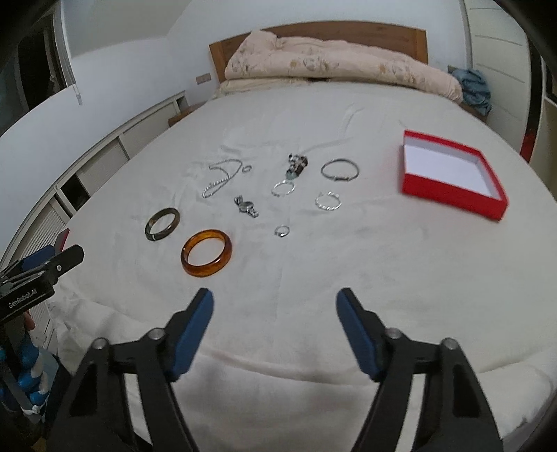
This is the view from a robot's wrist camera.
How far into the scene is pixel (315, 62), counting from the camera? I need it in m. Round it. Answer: Around 0.97m.
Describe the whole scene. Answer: A bed with a pale sheet has bracelets, rings and other small jewelry-like items spread across it, along with an open box on the right. Folded bedding lies by the wooden headboard at the far end. Black gripper fingers show at the bottom, and part of another robot arm is at the left edge.
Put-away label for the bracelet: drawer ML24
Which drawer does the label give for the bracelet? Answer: Drawer ML24
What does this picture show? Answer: It shows a robot gripper's view of a bed with small jewelry-like items and an open box laid out on it.
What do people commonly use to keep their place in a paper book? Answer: A bookmark
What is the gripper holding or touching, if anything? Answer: It isn't holding anything.
